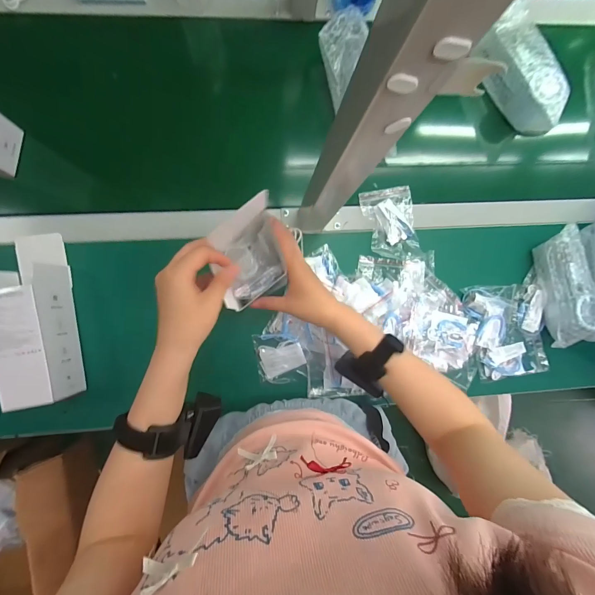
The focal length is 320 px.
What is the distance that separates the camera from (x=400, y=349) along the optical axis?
376 millimetres

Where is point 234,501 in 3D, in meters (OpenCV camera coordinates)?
(-0.044, 0.144, 0.215)

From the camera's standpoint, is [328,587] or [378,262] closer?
[328,587]

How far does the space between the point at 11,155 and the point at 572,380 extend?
1.062m

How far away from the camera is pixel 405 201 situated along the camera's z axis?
0.536 m

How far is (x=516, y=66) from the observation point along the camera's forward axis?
510 millimetres

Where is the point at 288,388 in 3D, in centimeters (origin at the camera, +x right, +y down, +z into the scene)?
(-1.5, 15.2, 51.8)

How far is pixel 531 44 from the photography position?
510 millimetres

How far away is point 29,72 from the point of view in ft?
2.178

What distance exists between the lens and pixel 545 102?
50.6cm

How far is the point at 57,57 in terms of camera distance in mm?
681

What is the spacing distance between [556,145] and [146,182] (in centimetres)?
102.1

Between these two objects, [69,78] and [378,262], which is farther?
[69,78]

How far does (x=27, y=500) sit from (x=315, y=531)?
1.131 metres

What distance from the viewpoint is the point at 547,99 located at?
0.506 m

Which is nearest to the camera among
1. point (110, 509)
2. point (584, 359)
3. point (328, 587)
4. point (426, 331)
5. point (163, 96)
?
point (328, 587)

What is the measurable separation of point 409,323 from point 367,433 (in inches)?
7.31

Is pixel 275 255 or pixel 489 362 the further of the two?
pixel 489 362

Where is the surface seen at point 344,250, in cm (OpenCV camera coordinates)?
(7.9, -7.7, 53.5)

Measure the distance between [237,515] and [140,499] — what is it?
0.514 ft

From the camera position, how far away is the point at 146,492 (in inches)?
11.86

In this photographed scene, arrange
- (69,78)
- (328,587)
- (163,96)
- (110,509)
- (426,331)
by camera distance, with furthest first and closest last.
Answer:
(163,96) → (69,78) → (426,331) → (110,509) → (328,587)

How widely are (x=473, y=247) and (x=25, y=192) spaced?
97.6 cm
